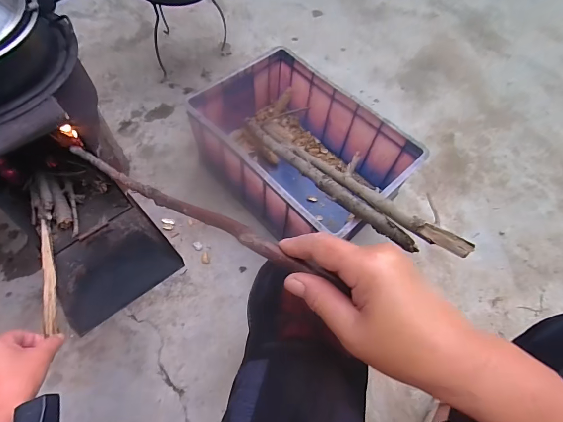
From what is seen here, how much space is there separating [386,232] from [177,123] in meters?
0.762

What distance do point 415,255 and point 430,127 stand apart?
0.536 meters

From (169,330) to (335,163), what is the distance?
0.639 metres

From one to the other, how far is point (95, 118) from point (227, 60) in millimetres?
600

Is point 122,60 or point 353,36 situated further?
point 353,36

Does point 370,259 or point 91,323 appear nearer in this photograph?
point 370,259

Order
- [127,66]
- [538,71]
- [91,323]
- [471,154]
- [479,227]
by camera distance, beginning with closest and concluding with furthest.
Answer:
1. [91,323]
2. [479,227]
3. [471,154]
4. [127,66]
5. [538,71]

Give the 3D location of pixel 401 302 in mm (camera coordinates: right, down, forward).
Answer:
(70, 54, 192)

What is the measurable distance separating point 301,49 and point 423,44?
492mm

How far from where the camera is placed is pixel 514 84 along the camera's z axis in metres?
1.223

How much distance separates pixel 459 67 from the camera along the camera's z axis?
1.261 m

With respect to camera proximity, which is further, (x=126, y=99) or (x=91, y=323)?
(x=126, y=99)

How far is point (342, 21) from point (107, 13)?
949 millimetres

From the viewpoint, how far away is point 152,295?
2.570ft

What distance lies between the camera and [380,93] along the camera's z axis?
117.6cm

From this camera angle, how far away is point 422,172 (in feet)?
3.350

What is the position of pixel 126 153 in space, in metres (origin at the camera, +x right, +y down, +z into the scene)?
(-0.467, -0.173, 0.990)

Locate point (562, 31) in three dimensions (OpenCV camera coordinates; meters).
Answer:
(1.241, -0.793, 1.450)

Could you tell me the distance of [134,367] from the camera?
70.9cm

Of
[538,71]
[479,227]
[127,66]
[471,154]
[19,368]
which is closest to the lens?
[19,368]

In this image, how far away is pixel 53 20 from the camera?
67.9 centimetres

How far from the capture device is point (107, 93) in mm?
1111

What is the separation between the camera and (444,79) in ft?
4.232
